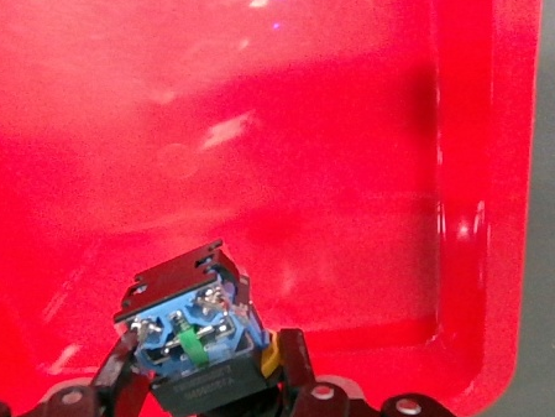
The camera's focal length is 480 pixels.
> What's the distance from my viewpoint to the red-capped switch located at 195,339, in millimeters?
Approx. 137 millimetres
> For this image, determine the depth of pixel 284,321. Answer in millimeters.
Approx. 241 millimetres
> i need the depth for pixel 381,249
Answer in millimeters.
Approx. 222 millimetres
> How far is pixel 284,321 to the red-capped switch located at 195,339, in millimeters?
Approx. 108 millimetres
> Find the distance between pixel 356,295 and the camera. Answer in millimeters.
Approx. 233 millimetres
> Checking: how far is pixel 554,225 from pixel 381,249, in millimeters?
Approx. 74 millimetres
